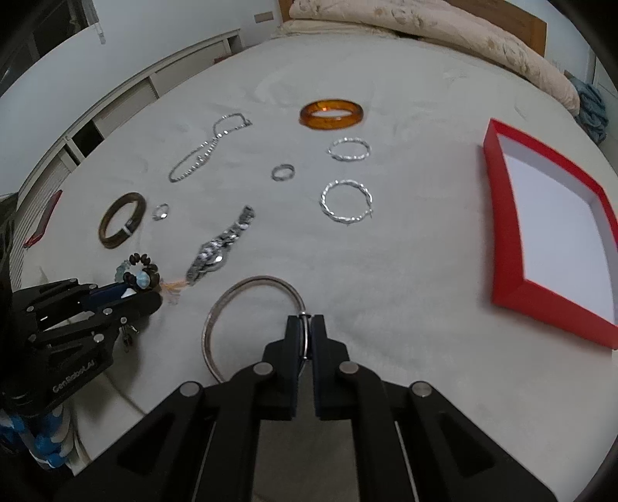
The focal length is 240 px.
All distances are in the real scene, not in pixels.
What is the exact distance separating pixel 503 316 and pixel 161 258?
0.847ft

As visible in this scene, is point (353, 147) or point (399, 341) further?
point (353, 147)

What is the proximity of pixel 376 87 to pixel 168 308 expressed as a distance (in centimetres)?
40.1

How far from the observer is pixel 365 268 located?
0.14 m

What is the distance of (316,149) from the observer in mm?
211

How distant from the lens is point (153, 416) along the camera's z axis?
49 mm

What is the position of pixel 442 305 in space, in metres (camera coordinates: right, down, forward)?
(0.081, 0.027, 0.123)

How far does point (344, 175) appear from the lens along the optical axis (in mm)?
186

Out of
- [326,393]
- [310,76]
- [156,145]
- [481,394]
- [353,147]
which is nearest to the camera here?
[326,393]

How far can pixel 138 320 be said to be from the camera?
0.15 meters

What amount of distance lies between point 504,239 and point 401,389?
0.12 metres

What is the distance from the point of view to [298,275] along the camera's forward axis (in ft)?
0.48

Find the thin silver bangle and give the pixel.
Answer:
(209,327)

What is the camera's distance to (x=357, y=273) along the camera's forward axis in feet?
0.47

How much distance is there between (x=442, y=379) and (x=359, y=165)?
0.573 ft

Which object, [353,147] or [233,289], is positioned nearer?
[233,289]

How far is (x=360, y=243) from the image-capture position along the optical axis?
15.2 cm

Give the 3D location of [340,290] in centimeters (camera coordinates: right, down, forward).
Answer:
(2.0, 1.8, 13.8)
